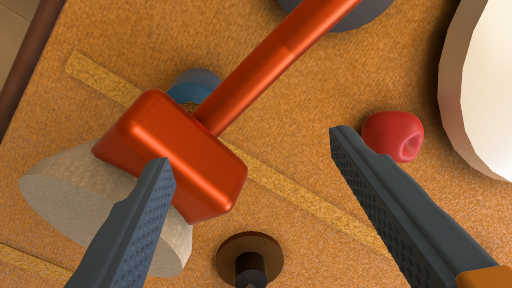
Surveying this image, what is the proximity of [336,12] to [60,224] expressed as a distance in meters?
0.284

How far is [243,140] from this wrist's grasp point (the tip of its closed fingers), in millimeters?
289

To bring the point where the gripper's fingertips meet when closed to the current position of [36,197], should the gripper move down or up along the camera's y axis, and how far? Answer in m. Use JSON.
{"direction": "down", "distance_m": 0.035}

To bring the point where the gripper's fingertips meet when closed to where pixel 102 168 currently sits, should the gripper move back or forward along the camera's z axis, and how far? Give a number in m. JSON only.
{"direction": "forward", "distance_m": 0.057}

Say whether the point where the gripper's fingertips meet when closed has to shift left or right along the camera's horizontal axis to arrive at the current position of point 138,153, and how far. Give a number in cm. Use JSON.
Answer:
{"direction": "left", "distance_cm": 7.2}

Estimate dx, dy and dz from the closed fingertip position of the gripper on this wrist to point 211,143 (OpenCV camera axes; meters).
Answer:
(-0.029, -0.007, 0.068)

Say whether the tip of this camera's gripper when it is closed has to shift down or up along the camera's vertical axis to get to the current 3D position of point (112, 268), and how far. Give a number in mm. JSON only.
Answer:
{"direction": "down", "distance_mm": 30}

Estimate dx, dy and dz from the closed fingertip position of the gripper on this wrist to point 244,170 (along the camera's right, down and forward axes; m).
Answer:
(-0.006, 0.013, 0.081)

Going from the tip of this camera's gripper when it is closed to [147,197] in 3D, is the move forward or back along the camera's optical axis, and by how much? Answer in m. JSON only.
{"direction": "back", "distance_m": 0.038}

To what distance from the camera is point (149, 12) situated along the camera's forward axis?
38.3 cm

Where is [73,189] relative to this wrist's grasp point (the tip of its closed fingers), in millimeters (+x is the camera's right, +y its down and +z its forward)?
(-119, 24, 52)

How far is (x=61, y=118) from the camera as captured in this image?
425 millimetres

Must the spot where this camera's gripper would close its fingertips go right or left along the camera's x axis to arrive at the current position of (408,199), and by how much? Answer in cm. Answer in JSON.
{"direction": "right", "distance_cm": 4.9}

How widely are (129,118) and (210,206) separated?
0.079m

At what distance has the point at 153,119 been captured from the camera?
21.2cm

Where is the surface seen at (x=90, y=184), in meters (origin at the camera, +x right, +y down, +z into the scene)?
(-0.108, 0.026, 0.215)

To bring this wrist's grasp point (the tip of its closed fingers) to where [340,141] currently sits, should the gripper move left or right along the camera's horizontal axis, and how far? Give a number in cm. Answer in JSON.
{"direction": "right", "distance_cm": 4.0}

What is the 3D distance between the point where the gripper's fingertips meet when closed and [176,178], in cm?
7.2

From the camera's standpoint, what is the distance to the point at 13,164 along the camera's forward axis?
44.5 centimetres
